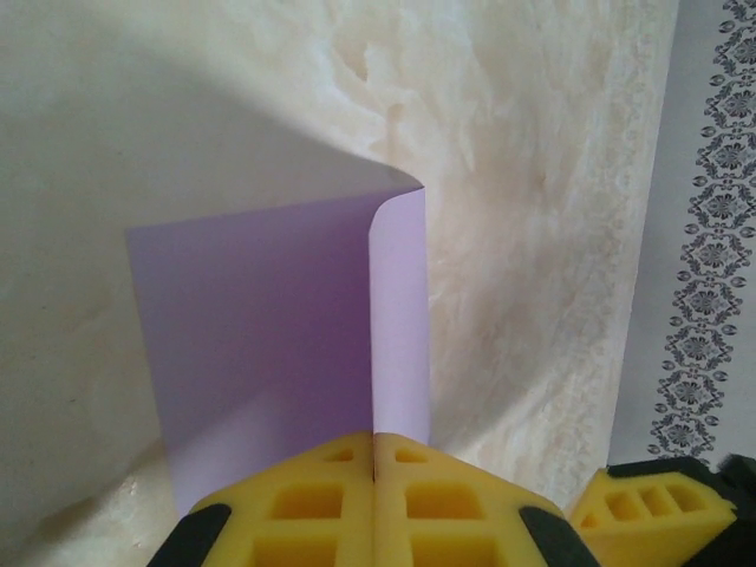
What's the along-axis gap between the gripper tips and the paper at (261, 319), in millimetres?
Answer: 24 millimetres
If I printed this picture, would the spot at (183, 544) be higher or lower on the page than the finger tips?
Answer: lower
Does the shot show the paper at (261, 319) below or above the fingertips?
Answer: above
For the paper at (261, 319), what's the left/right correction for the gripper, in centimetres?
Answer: 2.6 centimetres left
